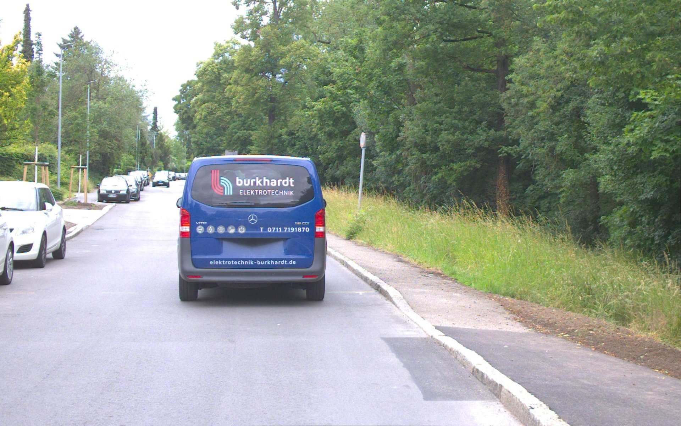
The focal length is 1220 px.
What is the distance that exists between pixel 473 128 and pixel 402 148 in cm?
1133

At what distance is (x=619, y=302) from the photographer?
694 inches

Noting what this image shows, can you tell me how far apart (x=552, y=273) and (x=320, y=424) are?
12107 millimetres

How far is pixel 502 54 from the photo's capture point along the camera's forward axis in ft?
149

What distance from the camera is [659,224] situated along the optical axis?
98.9 feet

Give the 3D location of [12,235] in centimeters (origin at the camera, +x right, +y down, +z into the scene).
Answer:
(-460, 38, 1717)

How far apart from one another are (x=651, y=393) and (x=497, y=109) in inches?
1517

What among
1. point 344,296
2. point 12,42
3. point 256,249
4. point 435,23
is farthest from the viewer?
point 12,42

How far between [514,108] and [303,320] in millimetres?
28993

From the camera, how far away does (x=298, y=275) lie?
14391mm

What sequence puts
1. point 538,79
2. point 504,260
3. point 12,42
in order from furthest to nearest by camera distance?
point 12,42, point 538,79, point 504,260

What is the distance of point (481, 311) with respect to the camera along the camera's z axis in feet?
49.0

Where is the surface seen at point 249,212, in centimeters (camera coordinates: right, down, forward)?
(-104, 5, 1433)

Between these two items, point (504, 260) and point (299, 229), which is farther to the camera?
point (504, 260)

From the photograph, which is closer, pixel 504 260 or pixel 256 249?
pixel 256 249

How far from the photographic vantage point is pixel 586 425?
7198 millimetres

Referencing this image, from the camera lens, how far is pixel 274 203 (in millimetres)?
14414

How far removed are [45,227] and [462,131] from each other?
27.5 meters

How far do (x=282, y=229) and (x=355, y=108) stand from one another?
54629 millimetres

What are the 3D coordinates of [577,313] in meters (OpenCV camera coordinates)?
(3.06, 1.33, 15.54)

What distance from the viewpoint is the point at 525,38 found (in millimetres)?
45039

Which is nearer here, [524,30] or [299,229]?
[299,229]

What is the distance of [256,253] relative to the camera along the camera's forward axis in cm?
1433
